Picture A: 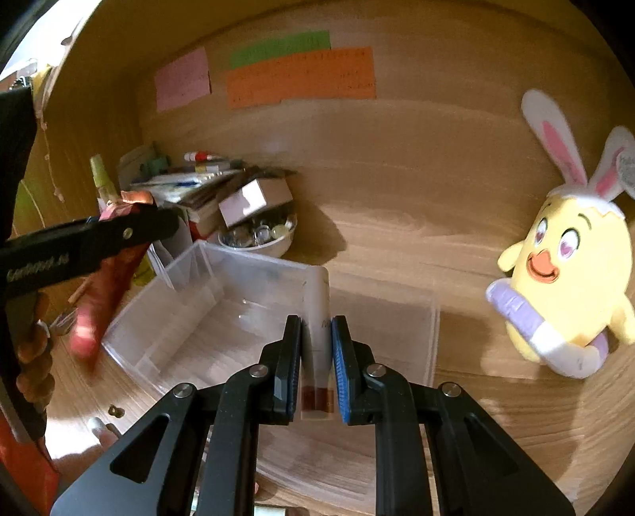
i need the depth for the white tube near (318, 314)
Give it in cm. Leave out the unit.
11.8
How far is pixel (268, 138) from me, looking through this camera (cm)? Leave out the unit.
29.9
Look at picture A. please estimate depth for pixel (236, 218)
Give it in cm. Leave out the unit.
29.8
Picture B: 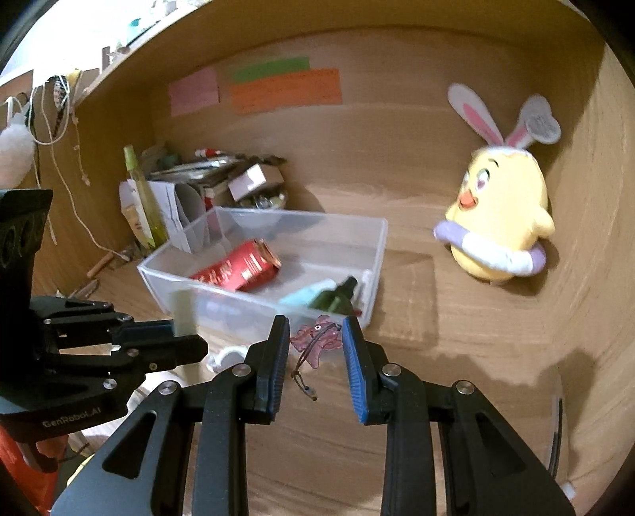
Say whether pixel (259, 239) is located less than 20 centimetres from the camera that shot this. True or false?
false
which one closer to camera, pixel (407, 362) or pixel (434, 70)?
pixel (407, 362)
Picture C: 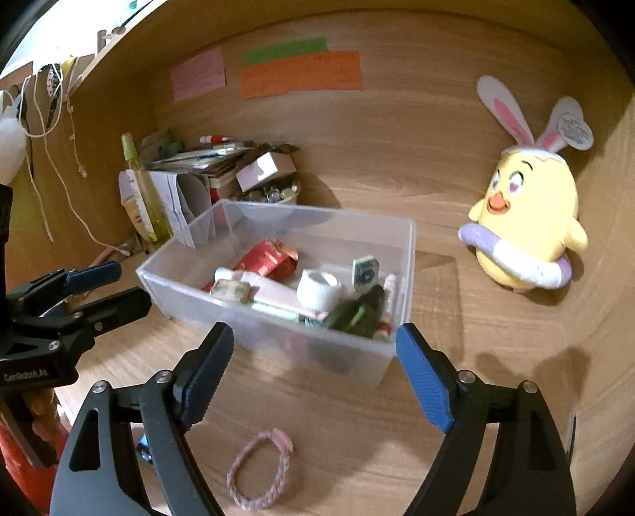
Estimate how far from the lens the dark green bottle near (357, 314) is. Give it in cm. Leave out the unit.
21.7
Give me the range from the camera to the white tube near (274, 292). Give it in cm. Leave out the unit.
24.6
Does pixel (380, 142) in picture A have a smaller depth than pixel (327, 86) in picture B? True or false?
true
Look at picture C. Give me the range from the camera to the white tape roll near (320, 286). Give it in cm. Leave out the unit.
21.6
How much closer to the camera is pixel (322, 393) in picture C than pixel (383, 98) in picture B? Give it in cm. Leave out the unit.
11.6
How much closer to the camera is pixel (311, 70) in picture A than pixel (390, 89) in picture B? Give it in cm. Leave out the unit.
6.7
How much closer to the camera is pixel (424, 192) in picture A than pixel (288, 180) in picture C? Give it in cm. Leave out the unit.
12.7
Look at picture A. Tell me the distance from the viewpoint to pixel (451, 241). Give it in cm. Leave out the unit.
28.2
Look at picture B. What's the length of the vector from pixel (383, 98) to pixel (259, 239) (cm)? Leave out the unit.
28.5
